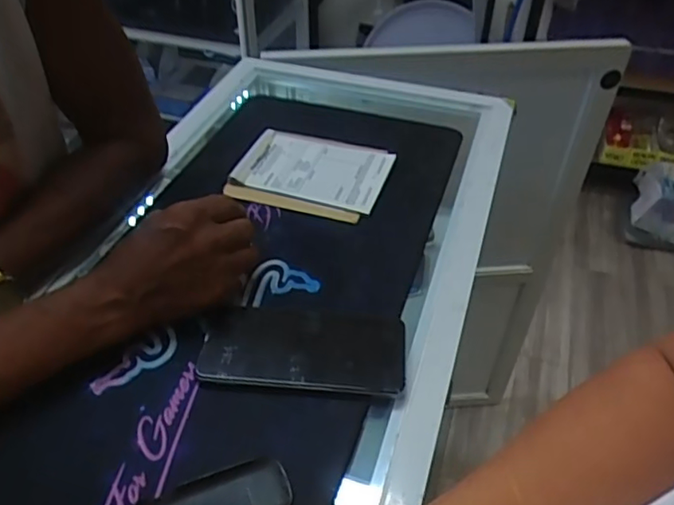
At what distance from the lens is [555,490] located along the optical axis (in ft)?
1.057

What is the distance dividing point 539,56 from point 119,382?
2.940ft

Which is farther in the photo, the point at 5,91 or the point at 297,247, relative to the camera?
the point at 297,247

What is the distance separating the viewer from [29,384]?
44.1cm

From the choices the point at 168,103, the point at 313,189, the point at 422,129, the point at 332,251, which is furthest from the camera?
the point at 168,103

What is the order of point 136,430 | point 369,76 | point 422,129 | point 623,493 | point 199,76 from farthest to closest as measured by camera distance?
point 199,76
point 369,76
point 422,129
point 136,430
point 623,493

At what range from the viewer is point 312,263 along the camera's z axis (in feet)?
1.875

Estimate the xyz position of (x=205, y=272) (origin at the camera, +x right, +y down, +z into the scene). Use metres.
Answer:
(-0.112, 0.017, 0.495)

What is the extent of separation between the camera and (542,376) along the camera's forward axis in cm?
178.5

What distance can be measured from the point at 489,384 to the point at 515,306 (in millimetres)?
332

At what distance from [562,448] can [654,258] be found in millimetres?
1998

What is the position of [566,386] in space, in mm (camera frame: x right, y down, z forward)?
(718, 421, 1814)

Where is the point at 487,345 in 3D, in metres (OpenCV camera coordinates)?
(0.382, 0.236, 1.473)

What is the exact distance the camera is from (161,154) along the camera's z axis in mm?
652

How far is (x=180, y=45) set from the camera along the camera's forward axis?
2.086m

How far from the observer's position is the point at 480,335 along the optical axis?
4.717 ft

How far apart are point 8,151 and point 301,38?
1.724m

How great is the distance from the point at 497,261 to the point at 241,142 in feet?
2.040

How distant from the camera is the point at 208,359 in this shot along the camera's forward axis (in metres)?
0.480

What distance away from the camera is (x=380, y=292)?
21.34 inches

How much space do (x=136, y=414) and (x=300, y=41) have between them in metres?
1.872

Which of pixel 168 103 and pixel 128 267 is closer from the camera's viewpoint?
pixel 128 267
